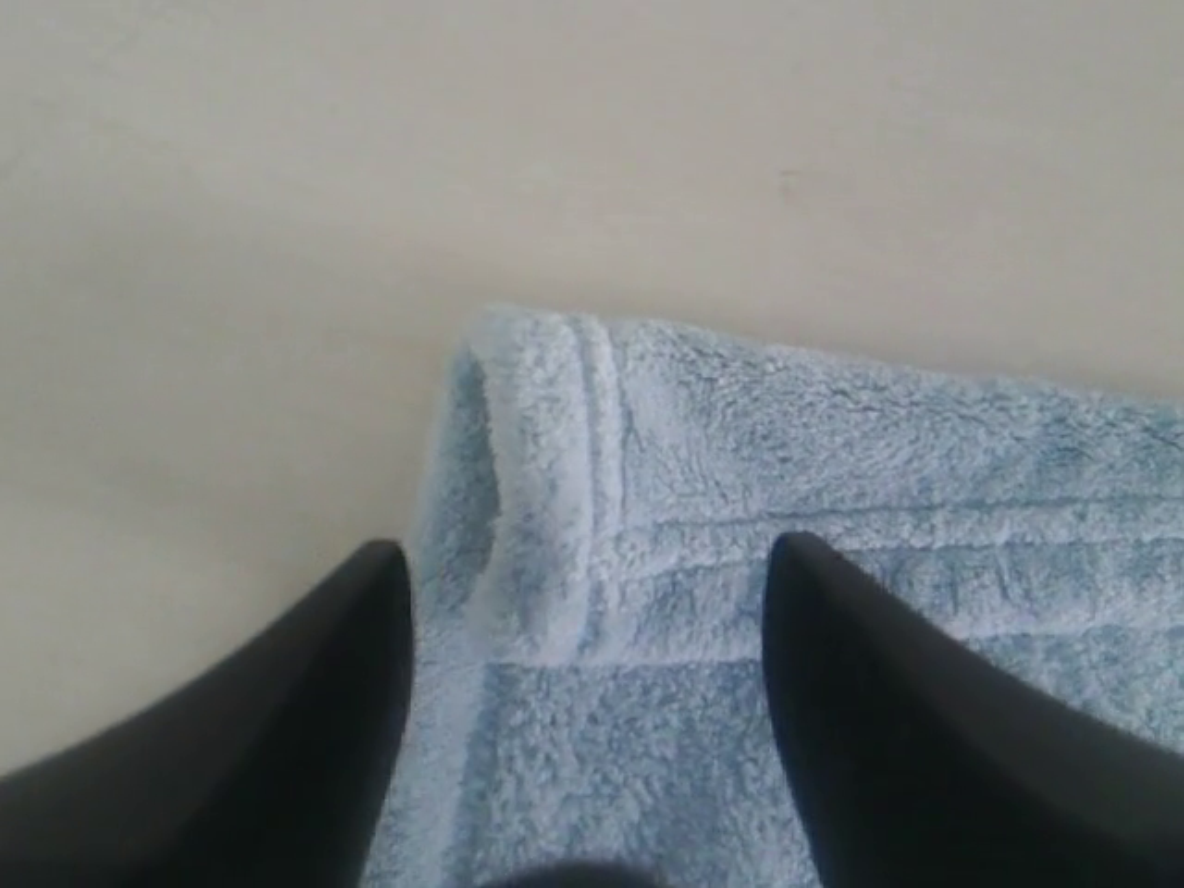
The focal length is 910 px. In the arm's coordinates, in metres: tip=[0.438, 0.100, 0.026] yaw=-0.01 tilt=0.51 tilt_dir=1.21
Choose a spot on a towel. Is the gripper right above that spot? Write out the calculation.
Towel: at (622, 463)
Where the gripper would land: (562, 617)
Error right in the picture: about 0.011 m
Error up in the picture: about 0.025 m
Picture right, in the arm's axes = (cos(yaw), sin(yaw)) = (cos(-0.01), sin(-0.01)) = (1.000, -0.010)
Picture up, in the arm's axes = (-sin(yaw), cos(yaw)) = (0.010, 1.000)
Move = error right * picture right + error up * picture up = 0.011 * (1.000, -0.010) + 0.025 * (0.010, 1.000) = (0.011, 0.025) m
Target = tip + move = (0.438, 0.100) + (0.011, 0.025) = (0.449, 0.125) m
Distance to move = sqrt(0.011^2 + 0.025^2) = 0.027 m
Lined up (within 0.02 m)? 0.027 >= 0.02, so no
